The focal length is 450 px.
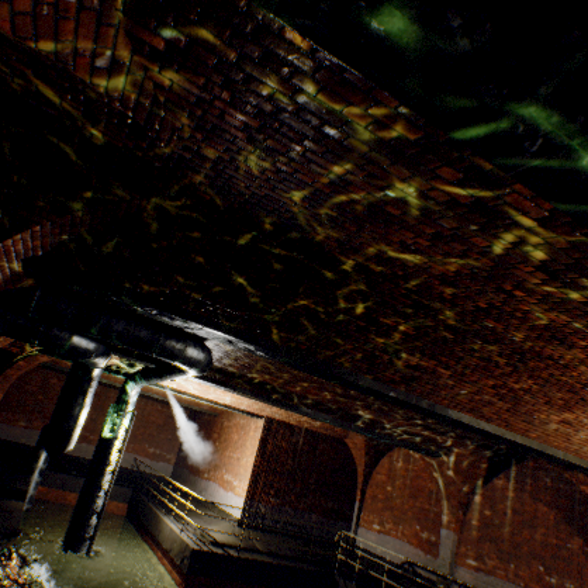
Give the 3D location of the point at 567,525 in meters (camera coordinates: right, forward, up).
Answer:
(6.77, 11.43, -5.80)

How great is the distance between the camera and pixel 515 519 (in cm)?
1253

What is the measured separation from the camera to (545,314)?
4.36 metres

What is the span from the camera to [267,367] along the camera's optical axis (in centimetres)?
984

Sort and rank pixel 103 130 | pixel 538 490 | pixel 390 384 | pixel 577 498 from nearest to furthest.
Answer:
pixel 103 130 < pixel 390 384 < pixel 577 498 < pixel 538 490

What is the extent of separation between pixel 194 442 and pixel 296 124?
2220cm

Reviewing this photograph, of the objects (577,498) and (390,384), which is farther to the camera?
(577,498)

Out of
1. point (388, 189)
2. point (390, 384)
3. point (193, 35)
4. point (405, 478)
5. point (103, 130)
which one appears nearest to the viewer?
point (193, 35)

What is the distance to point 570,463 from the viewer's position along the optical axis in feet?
30.3

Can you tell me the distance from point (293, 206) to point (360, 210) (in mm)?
554

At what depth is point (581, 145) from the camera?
1949mm

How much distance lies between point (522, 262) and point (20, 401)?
24.0 meters

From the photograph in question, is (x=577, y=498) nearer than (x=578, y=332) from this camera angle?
No

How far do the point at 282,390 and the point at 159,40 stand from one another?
9.59 meters

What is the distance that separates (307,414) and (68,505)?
14.4m

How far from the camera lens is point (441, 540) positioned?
45.6 feet

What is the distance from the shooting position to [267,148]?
9.75 ft

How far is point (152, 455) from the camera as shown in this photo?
23541 millimetres

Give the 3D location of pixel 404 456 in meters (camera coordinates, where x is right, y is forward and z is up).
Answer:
(4.07, 16.85, -6.11)

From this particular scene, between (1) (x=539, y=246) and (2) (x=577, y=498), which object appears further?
(2) (x=577, y=498)

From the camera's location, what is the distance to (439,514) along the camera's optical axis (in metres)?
14.6

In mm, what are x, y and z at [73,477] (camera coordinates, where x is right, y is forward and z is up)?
(-10241, 19460, -8487)

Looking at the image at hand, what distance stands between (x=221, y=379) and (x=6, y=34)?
9.37 metres
